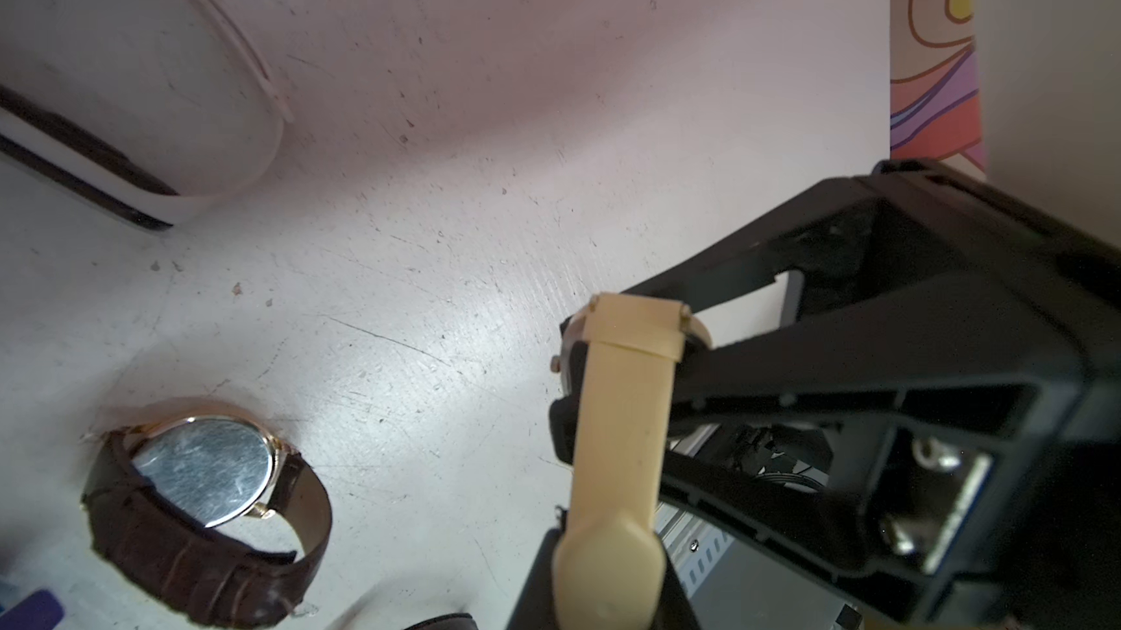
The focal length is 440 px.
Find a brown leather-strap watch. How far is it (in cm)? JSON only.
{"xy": [187, 473], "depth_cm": 14.2}
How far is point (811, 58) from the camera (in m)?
0.320
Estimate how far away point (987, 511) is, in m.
0.078
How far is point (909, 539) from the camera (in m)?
0.088
